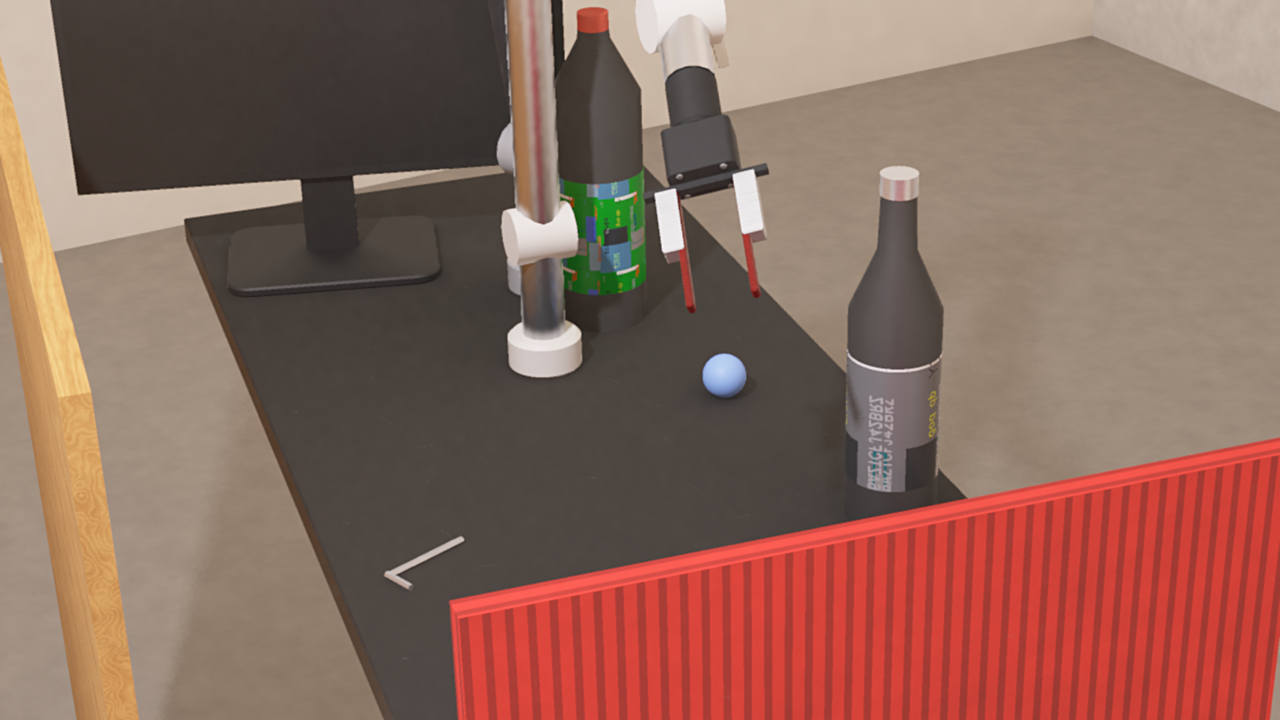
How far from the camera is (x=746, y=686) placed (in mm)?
1349

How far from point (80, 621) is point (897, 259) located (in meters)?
0.702

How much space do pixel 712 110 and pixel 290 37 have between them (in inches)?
27.52

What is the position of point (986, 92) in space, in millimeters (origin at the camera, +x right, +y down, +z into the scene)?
(868, -670, 5632)

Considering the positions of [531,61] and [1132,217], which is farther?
[1132,217]

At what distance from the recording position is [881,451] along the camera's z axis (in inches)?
71.05

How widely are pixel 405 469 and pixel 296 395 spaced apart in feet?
0.618

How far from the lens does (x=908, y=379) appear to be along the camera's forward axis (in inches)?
69.88

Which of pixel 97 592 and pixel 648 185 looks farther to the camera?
pixel 648 185

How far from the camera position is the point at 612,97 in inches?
82.79

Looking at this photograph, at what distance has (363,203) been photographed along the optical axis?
252.3cm

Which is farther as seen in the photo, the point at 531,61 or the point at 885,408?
the point at 531,61

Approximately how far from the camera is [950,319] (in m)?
4.428

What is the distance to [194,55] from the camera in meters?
2.261

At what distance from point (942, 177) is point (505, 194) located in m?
2.723

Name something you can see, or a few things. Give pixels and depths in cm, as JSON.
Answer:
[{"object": "monitor", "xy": [287, 116], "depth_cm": 230.2}, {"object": "ball", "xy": [724, 375], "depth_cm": 204.2}]

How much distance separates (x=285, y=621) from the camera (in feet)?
11.451

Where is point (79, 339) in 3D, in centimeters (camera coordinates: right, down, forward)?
(-110.8, -4.1, 444.4)
